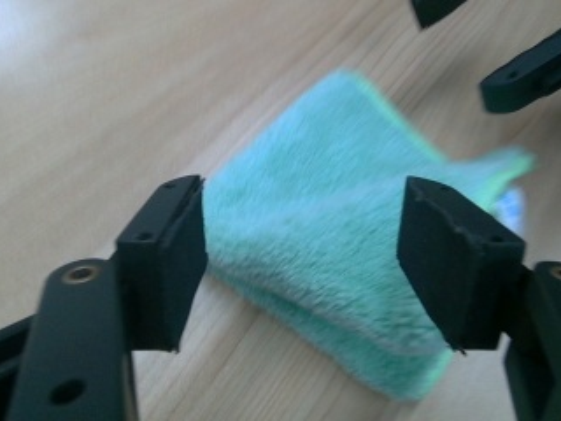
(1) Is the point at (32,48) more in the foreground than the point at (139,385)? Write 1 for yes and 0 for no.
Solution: 0
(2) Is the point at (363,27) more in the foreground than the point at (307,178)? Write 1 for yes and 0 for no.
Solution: 0
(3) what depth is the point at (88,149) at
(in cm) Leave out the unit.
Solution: 18.9
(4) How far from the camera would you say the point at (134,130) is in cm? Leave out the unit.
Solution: 19.7
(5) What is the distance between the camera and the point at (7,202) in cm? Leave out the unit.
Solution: 17.2
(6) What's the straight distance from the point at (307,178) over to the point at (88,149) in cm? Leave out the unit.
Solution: 11.0
